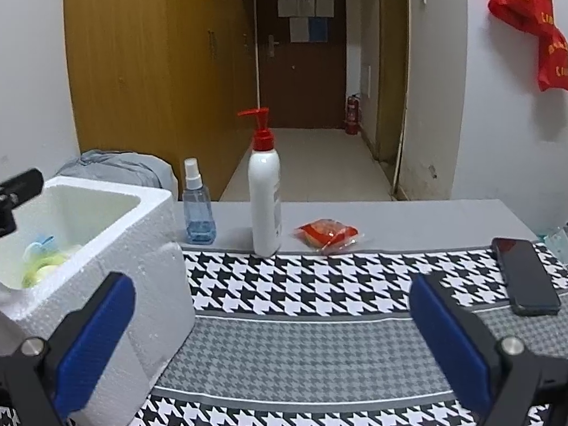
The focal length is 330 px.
In this photo, which way should my eyes move to go from the white pump bottle near column 265, row 199 to the dark phone near column 525, row 280, right or left?
right
Reading the photo row by row from the bottom, which of the dark phone near column 525, row 280 or the small blue spray bottle near column 198, row 210 would you reach first?
the dark phone
Moving leftward in the image from the dark phone near column 525, row 280, is the gripper heading away from or toward the small blue spray bottle near column 198, row 210?
toward
Which way would you flick the red packet near column 328, row 234, right or left from the camera's view, to widen its gap to the small blue spray bottle near column 198, row 210?
right
A scan reads the image's pixels row by row starting from the bottom. Which does it reach first, the dark phone near column 525, row 280 or the small blue spray bottle near column 198, row 210?
the dark phone
